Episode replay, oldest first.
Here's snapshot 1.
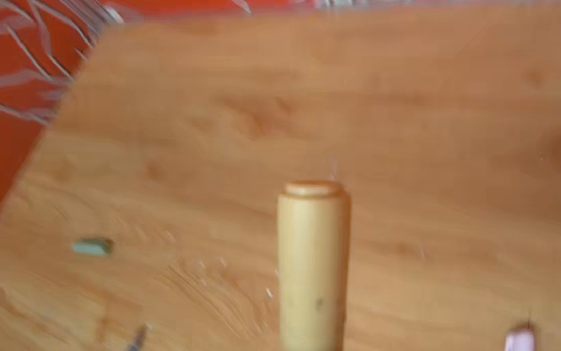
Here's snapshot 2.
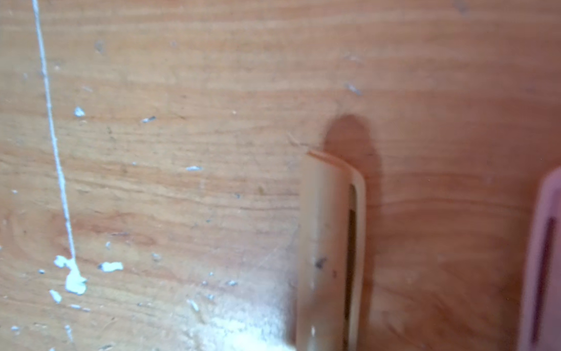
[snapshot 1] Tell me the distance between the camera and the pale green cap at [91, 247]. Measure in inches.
I'd estimate 17.8 inches.
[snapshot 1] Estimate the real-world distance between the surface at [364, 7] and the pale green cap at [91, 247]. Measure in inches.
They're about 17.3 inches apart.
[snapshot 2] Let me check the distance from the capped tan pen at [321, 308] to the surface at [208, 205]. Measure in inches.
The distance is about 1.9 inches.
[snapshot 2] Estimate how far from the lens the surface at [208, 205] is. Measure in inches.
Roughly 4.4 inches.
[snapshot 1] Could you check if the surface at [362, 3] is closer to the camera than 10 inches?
nope
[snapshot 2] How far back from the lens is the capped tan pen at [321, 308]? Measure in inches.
The capped tan pen at [321, 308] sits about 3.5 inches away.
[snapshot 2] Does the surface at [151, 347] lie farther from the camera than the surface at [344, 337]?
yep
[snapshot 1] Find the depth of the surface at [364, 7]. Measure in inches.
Looks like 16.7 inches.
